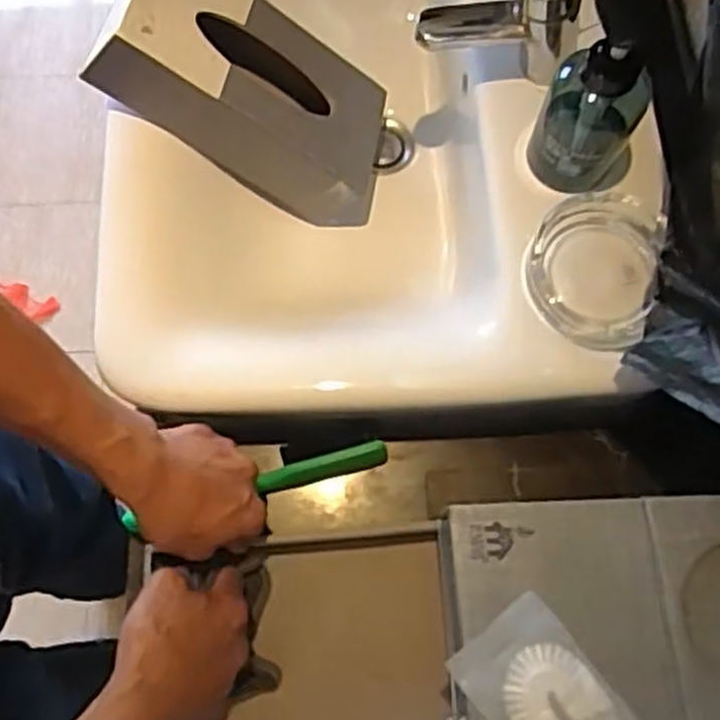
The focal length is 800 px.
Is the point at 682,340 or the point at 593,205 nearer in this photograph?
the point at 682,340

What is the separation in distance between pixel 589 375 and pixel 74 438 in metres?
0.35

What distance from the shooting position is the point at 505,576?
517 millimetres

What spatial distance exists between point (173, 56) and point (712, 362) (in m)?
0.42

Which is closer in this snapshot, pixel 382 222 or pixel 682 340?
pixel 682 340

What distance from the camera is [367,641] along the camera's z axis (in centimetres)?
61.7

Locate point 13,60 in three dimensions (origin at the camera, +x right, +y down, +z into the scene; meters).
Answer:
(-0.729, -0.628, 1.560)

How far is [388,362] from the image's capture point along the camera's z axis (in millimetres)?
600

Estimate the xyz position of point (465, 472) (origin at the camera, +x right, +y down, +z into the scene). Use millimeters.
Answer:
(82, 85, 664)

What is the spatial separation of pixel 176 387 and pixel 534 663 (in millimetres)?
286

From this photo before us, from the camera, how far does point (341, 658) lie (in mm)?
617

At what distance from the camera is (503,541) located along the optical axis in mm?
522

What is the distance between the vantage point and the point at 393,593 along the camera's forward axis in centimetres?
62.1

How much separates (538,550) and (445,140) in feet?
1.33

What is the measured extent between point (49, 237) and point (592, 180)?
1.20 metres

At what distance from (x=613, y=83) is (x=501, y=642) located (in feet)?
1.14

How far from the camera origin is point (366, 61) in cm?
77.1

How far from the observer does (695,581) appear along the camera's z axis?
51.5 centimetres

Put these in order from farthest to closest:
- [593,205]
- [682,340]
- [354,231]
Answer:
1. [354,231]
2. [593,205]
3. [682,340]

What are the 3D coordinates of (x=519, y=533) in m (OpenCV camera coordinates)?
(0.096, 0.103, 0.524)

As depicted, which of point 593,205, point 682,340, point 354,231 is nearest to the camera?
point 682,340

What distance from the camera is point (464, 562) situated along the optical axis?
0.52 m
